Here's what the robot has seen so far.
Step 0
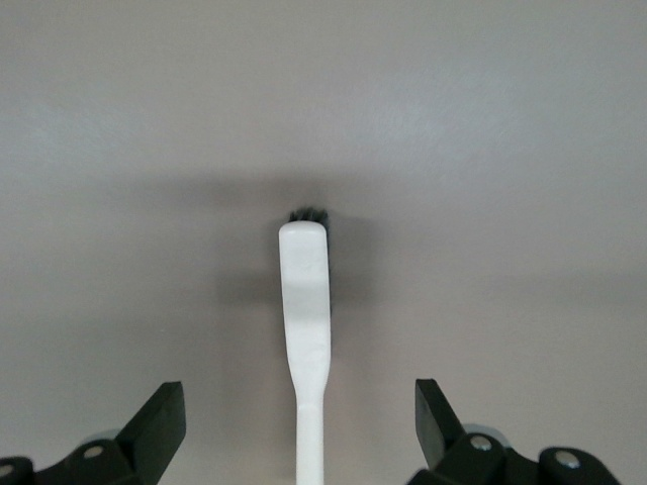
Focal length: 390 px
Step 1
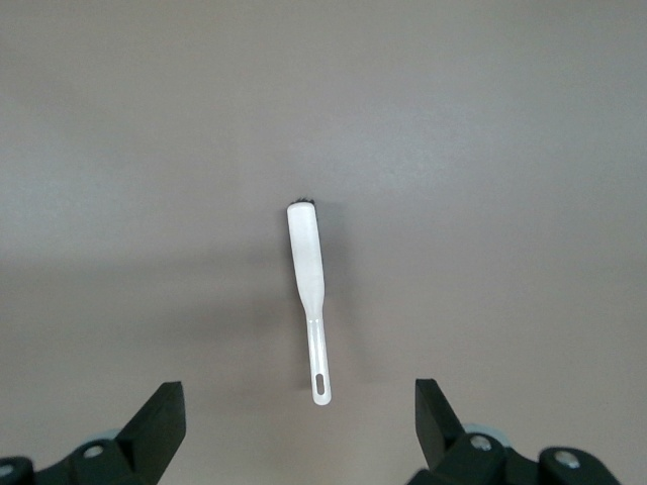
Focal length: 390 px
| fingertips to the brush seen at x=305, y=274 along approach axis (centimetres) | 37.2 |
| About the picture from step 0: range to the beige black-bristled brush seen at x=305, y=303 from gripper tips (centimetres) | 14.7 |
